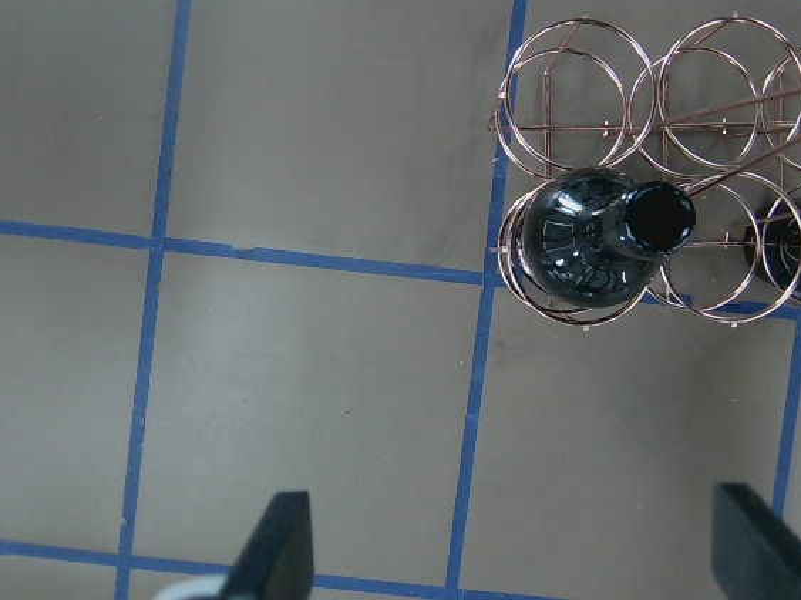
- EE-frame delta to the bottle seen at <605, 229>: Right 1.8 inches, then up 2.4 inches, then forward 4.0 inches
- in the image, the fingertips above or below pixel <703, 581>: Above
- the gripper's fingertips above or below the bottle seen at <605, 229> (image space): Below
